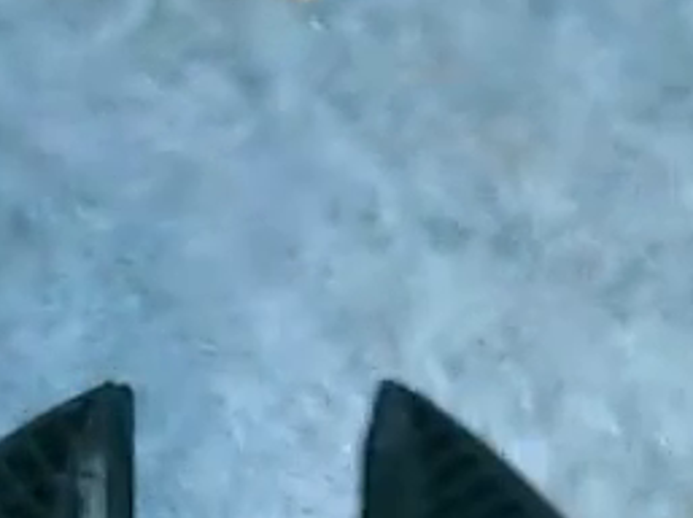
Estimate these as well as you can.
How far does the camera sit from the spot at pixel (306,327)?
185 millimeters
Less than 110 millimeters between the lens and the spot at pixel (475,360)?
no
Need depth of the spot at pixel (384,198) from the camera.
175 millimeters
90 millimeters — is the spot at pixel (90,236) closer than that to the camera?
no
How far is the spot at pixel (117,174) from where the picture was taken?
171 millimeters
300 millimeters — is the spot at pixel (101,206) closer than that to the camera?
yes
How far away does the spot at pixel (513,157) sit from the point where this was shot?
173 millimeters
